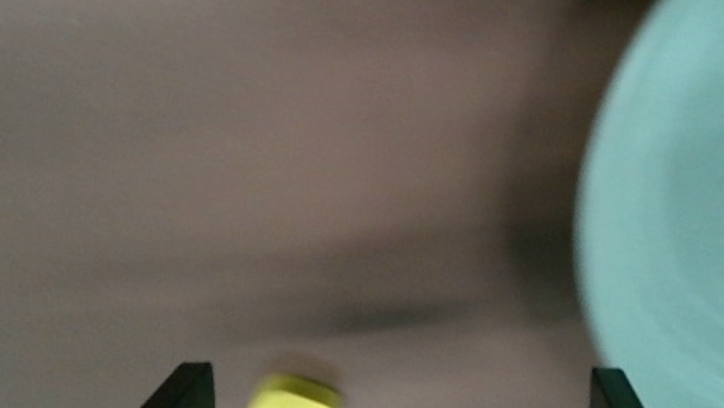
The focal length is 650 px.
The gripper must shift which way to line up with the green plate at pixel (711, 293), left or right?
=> right
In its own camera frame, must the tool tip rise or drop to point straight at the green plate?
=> up
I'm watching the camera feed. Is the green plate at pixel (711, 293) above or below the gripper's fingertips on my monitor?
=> above
